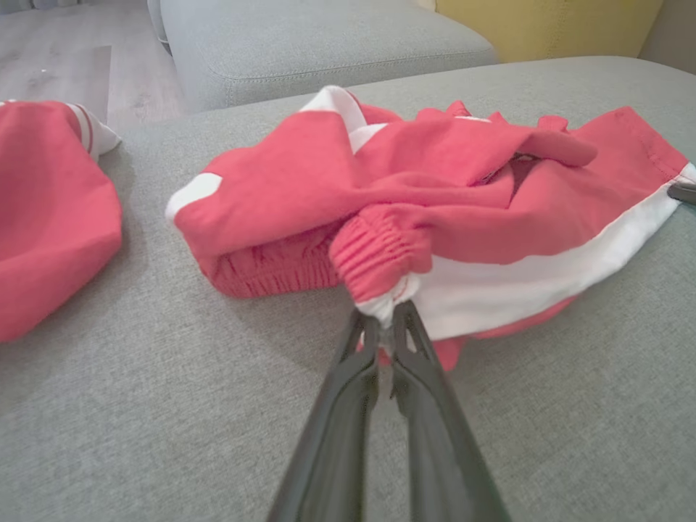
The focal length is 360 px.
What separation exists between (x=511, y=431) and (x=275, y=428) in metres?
0.093

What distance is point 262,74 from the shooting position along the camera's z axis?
0.542 metres

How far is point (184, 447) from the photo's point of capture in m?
0.132

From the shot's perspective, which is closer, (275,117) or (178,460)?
(178,460)

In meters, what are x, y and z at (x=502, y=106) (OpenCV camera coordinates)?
(0.143, -0.143, 0.318)

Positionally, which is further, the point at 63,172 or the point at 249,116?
the point at 249,116

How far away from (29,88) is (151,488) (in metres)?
1.980

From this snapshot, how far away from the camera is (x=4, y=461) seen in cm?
13.0

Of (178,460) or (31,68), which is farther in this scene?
(31,68)

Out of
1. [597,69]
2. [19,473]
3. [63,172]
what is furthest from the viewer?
[597,69]

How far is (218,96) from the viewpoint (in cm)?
55.3

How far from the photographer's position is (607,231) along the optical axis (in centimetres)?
17.4

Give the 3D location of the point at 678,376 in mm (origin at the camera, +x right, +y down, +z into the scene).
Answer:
(156, 55, 146)

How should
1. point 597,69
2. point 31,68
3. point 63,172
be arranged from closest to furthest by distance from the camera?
point 63,172 < point 597,69 < point 31,68

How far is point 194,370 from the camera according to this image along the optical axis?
0.496 feet

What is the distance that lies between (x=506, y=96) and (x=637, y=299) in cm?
24.8

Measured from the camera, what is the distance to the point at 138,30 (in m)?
2.114

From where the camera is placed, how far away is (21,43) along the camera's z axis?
1.991m

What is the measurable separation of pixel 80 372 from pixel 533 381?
19.2cm

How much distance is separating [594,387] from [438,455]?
0.128 m

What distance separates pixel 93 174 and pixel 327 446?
8.45 inches

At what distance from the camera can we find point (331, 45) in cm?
58.3

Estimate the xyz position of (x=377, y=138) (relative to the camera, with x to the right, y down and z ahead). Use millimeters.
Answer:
(13, -51, 149)
